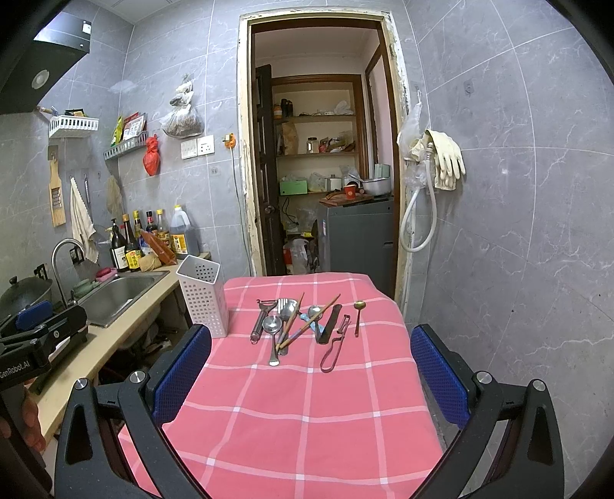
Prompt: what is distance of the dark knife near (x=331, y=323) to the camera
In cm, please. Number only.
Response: 49.9

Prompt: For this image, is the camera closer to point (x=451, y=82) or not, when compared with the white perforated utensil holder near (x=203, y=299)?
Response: no

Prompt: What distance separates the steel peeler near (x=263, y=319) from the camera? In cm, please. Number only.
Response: 52.8

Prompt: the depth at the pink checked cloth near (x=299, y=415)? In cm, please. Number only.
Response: 28.5

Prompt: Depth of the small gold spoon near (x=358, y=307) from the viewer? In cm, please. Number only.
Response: 54.2

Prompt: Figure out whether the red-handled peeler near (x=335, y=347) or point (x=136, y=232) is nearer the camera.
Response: red-handled peeler near (x=335, y=347)

